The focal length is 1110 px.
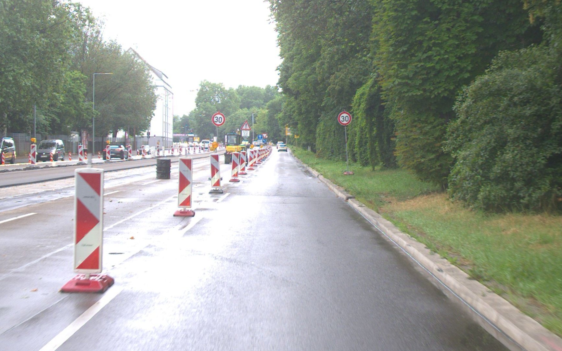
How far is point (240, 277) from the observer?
40.6ft

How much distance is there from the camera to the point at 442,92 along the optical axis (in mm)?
25313

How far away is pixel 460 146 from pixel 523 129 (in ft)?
15.2

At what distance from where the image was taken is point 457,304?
34.0 feet

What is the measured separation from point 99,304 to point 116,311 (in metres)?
0.52

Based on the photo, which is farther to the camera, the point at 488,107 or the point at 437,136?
the point at 437,136

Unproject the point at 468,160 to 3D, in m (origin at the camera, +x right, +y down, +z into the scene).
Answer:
(3.57, -0.29, 21.12)

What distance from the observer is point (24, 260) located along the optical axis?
533 inches

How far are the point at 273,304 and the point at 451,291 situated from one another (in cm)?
209

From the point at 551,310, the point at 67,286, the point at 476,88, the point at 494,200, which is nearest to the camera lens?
the point at 551,310

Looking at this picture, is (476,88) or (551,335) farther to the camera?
(476,88)

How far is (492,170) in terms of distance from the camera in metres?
20.4

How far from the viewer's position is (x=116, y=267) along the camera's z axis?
42.7ft

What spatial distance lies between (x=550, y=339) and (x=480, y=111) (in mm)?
13760

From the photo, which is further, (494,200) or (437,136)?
(437,136)

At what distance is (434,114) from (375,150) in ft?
124

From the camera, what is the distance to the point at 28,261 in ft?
44.3

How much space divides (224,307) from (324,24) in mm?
34976

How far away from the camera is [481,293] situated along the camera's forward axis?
1064 cm

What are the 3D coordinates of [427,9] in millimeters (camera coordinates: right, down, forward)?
(3445, -3869, 26072)

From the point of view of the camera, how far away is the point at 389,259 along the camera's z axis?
14.6 m

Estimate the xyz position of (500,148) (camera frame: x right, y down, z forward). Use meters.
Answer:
(4.02, -0.49, 20.41)

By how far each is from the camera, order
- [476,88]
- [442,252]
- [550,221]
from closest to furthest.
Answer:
[442,252] < [550,221] < [476,88]
